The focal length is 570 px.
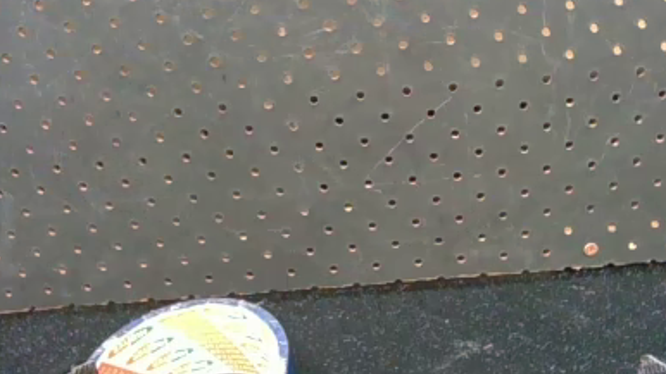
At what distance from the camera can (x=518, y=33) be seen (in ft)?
0.96

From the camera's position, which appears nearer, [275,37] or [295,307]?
[275,37]

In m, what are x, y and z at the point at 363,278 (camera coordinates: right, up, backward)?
(0.019, -0.056, -0.345)

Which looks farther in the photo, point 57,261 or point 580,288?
point 57,261

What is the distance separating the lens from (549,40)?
0.964ft

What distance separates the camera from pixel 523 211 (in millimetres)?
323

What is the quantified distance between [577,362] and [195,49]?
10.19 inches

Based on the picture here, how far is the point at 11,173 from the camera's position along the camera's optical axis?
0.34m

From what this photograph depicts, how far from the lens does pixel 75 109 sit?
32.8 cm

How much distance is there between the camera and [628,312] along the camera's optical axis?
30.1 centimetres

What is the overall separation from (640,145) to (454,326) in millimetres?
146

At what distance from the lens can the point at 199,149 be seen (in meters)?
0.33

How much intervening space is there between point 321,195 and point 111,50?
5.51 inches

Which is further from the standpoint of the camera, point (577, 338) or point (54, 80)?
point (54, 80)

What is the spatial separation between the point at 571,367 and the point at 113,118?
0.923 feet

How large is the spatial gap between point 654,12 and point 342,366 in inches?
9.75

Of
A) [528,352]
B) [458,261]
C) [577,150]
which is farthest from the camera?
[458,261]

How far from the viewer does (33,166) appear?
341 mm

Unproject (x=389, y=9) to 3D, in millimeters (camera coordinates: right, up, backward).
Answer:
(30, 93, -296)

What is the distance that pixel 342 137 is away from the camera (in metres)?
0.32

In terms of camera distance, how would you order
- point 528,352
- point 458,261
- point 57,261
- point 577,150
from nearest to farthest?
1. point 528,352
2. point 577,150
3. point 458,261
4. point 57,261

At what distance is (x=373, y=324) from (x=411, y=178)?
0.09m

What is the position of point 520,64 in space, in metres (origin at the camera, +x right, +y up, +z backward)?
(0.101, 0.066, -0.299)
